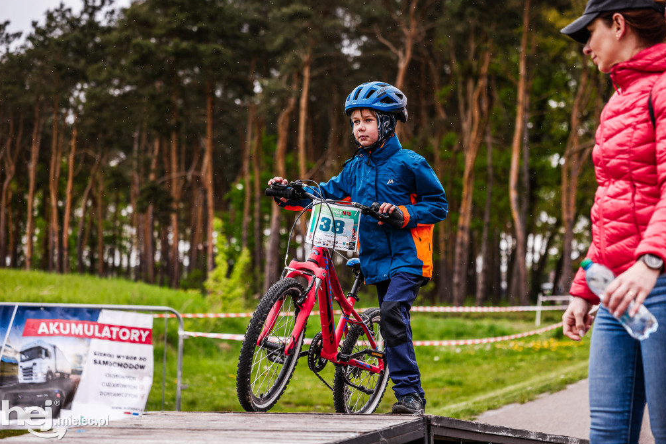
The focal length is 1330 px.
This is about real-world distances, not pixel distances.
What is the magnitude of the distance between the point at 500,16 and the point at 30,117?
92.5 ft

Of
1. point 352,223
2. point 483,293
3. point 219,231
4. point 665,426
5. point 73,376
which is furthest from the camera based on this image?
point 483,293

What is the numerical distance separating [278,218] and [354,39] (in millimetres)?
9683

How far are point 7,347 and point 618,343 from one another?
8.89 metres

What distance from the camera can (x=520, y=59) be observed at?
61.2 metres

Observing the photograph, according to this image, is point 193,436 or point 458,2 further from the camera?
point 458,2

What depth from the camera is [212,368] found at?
23238mm

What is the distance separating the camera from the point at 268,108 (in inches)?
2390

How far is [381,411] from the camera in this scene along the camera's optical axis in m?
17.8

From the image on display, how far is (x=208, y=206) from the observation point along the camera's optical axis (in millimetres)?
71442

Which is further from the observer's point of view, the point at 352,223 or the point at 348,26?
the point at 348,26

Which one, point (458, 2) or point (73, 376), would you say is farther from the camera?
point (458, 2)

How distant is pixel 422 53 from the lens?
7124 centimetres

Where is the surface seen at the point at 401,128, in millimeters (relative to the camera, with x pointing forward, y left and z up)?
(66306, -3436, 4658)

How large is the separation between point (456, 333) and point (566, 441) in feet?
88.3

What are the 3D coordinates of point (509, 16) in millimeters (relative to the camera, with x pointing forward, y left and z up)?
(58831, -7828, 9118)

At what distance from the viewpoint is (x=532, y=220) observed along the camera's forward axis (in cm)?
7780

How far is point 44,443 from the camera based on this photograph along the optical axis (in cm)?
674

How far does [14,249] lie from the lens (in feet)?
261

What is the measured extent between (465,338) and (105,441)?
28.5 metres

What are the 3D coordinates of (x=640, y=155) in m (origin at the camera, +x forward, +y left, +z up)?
(4.60, -1.07, 0.23)

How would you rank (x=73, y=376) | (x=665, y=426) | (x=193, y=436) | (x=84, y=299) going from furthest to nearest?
(x=84, y=299) > (x=73, y=376) > (x=193, y=436) > (x=665, y=426)

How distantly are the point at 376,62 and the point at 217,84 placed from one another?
8209mm
